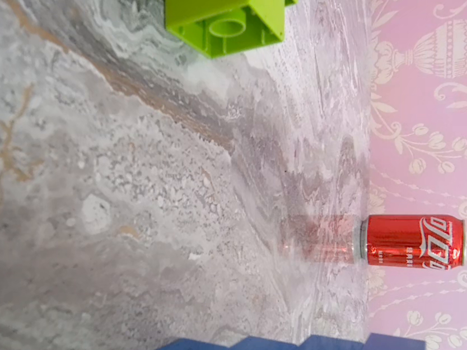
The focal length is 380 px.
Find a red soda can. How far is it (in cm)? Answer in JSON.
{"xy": [416, 240], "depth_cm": 47.1}
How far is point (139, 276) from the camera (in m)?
0.119
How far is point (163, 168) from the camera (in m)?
0.129
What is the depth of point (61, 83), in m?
0.093
